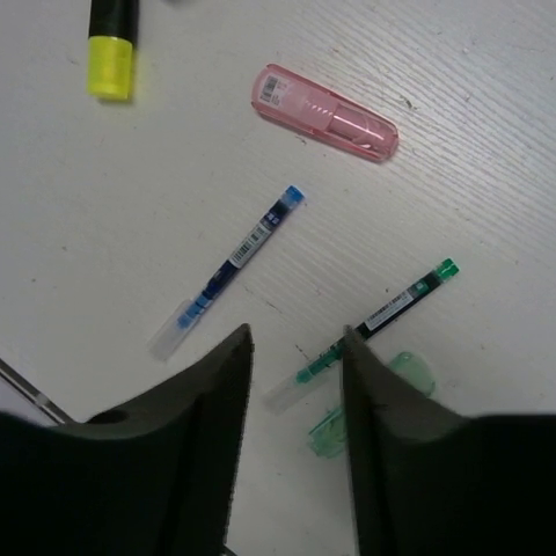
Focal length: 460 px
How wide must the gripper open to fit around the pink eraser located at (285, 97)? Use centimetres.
About 2.4 centimetres.
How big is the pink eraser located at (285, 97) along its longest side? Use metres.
Roughly 0.086 metres at its longest.
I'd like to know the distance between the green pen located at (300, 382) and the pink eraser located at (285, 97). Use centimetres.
Roughly 16.4 centimetres in a straight line.
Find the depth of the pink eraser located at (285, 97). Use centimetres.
Around 24.8 centimetres.
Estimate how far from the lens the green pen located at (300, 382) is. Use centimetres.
It's roughly 27.5 centimetres from the lens.
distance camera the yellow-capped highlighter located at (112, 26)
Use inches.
About 10.5 inches from the camera.
